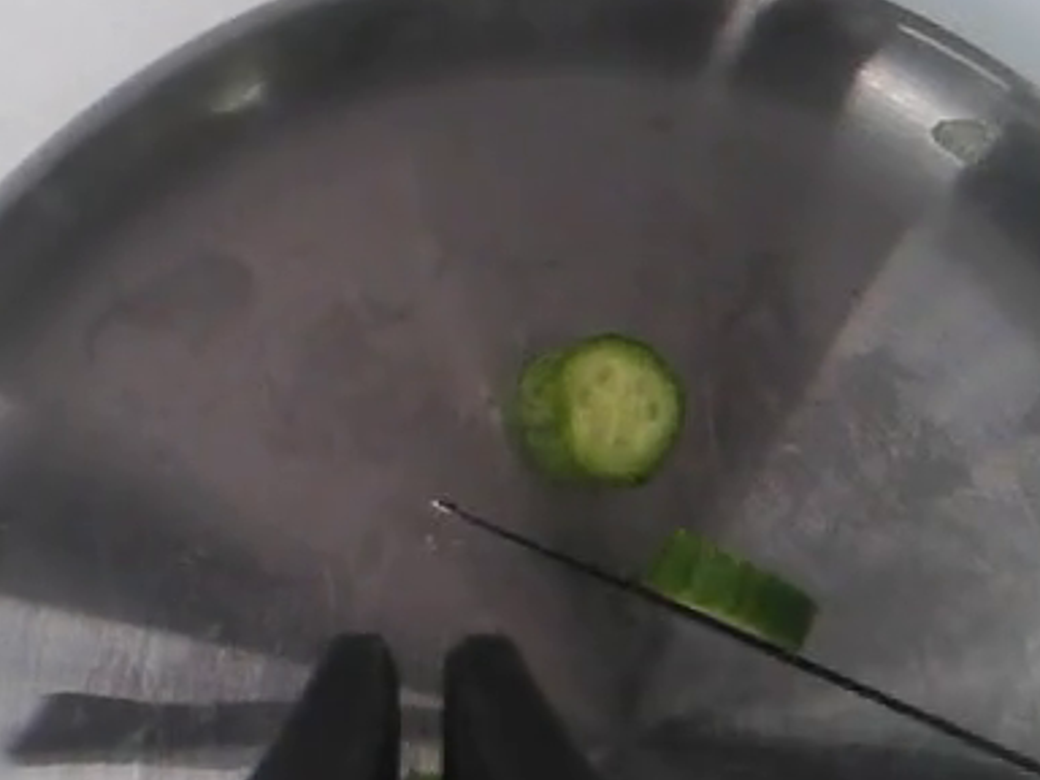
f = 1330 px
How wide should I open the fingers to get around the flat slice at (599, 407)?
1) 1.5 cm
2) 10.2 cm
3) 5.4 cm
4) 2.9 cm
4)

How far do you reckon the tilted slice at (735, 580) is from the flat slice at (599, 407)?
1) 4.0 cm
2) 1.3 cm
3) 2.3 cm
1)

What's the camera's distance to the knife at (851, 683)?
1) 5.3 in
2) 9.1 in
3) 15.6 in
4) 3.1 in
2)

